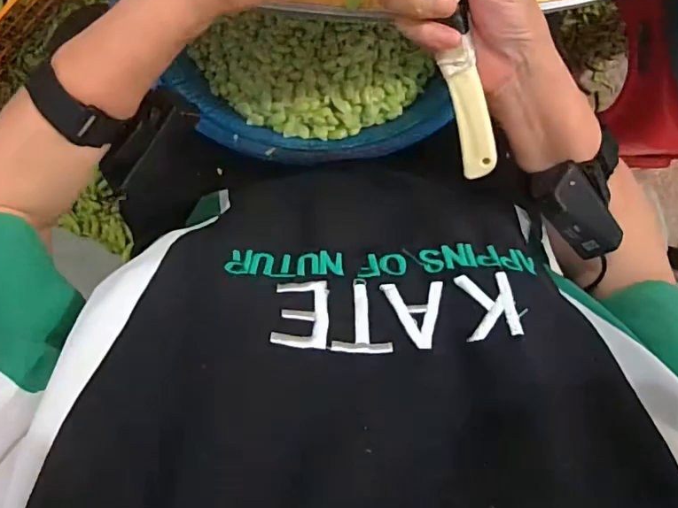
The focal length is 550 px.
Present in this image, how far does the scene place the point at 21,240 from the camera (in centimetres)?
27.7

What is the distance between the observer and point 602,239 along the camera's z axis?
0.32 m

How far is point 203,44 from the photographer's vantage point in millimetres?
566

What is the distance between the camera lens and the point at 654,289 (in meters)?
0.33

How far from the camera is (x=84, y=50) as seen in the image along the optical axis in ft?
0.84

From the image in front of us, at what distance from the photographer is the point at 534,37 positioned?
279mm

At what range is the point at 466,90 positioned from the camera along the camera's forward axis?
0.30 metres

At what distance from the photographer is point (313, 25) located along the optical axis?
1.740ft

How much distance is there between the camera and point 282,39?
0.53m
